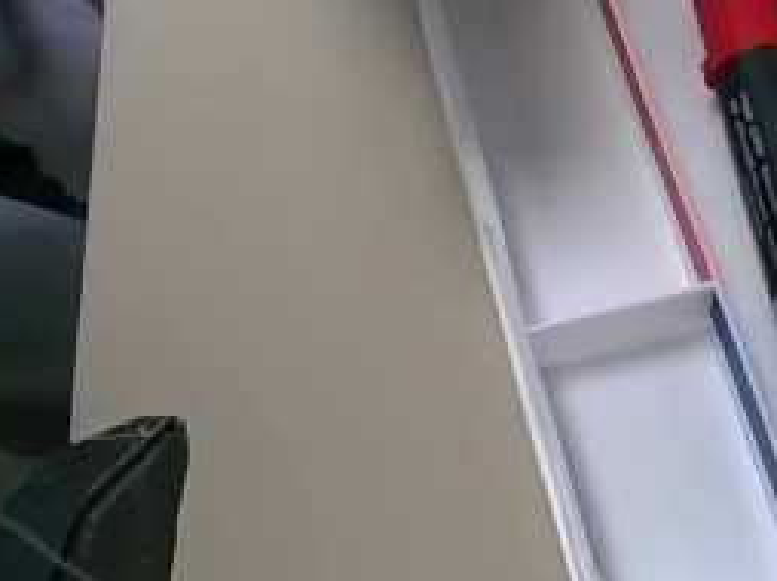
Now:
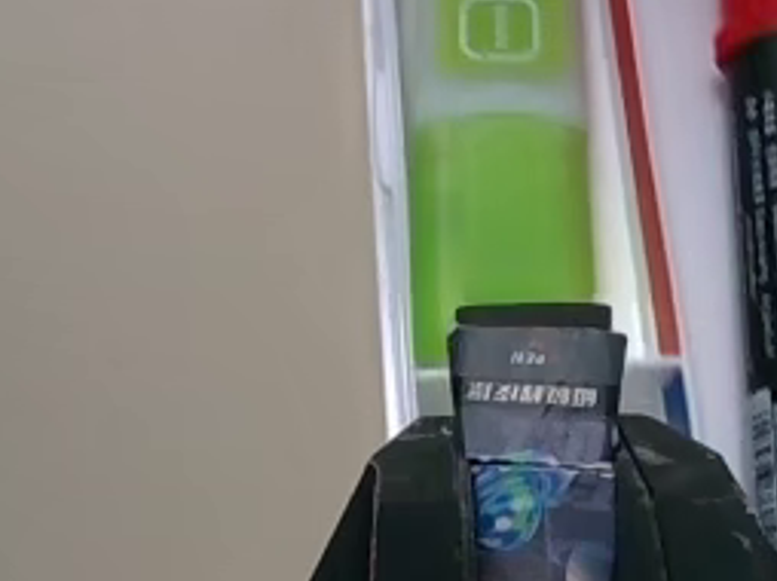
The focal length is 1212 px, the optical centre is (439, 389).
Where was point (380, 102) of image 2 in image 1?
[469, 166]
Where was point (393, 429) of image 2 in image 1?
[520, 379]
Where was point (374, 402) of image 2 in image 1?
[504, 366]
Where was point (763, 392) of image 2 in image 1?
out of view
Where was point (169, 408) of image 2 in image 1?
[363, 399]
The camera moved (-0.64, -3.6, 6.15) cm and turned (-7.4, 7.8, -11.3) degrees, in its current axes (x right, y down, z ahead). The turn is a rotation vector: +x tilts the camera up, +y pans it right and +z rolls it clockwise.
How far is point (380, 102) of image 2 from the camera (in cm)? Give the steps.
Match in image 1: (469, 166)
Lens distortion: small
With the camera's turn undone = (469, 166) rotated by (7.4, -7.8, 11.3) degrees = (363, -7)
Parallax in y = -7 - 102 = -109 px
Pixels from centre = -7 - 389 = -396 px
Depth = (focal length * move down - pixels from centre * move ahead) / parallax = (1212 * (-3.6) - (-396) * 6.15) / (-109) = (-4363.2 - (-2435.4)) / (-109) = -1927.8 / (-109) = 17.7 cm
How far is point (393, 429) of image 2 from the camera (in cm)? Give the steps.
Match in image 1: (520, 379)
Lens distortion: small
With the camera's turn undone = (520, 379) rotated by (7.4, -7.8, 11.3) degrees = (372, 222)
Parallax in y = 222 - 429 = -207 px
Pixels from centre = 222 - 389 = -167 px
Depth = (focal length * move down - pixels from centre * move ahead) / parallax = (1212 * (-3.6) - (-167) * 6.15) / (-207) = (-4363.2 - (-1027.05)) / (-207) = -3336.15 / (-207) = 16.1 cm
